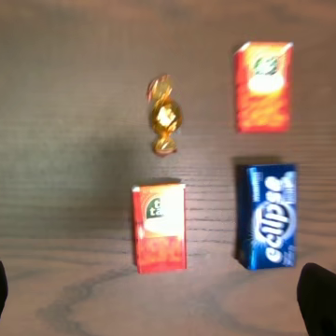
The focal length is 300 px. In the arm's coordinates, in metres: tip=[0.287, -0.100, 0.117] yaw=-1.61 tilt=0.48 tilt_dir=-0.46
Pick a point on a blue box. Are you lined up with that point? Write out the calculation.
Blue box: pixel (266, 217)
Where the gripper would land: (120, 211)
Error right in the picture ≈ 0.100 m
Error up in the picture ≈ 0.000 m
Picture right, in the arm's axes = (cos(yaw), sin(yaw)) = (cos(-1.61), sin(-1.61)) = (-0.039, -0.999)
Picture up, in the arm's axes = (-sin(yaw), cos(yaw)) = (0.999, -0.039)
Move = error right × picture right + error up × picture up = 0.100 × (-0.039, -0.999) + 0.000 × (0.999, -0.039) = (-0.004, -0.100) m
Target = tip + move = (0.287, -0.100) + (-0.004, -0.100) = (0.283, -0.200) m
Length of the move = √((-0.004)² + (-0.100)²) = 0.100 m
Lined up (within 0.02 m)? 0.100 ≥ 0.02, so no
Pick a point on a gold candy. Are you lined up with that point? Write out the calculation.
Gold candy: pixel (166, 116)
Where the gripper would land: (120, 211)
Error right in the picture ≈ 0.031 m
Error up in the picture ≈ 0.070 m
Picture right, in the arm's axes = (cos(yaw), sin(yaw)) = (cos(-1.61), sin(-1.61)) = (-0.039, -0.999)
Picture up, in the arm's axes = (-sin(yaw), cos(yaw)) = (0.999, -0.039)
Move = error right × picture right + error up × picture up = 0.031 × (-0.039, -0.999) + 0.070 × (0.999, -0.039) = (0.069, -0.034) m
Target = tip + move = (0.287, -0.100) + (0.069, -0.034) = (0.356, -0.134) m
Length of the move = √(0.069² + (-0.034)²) = 0.077 m
Lined up (within 0.02 m)? 0.077 ≥ 0.02, so no
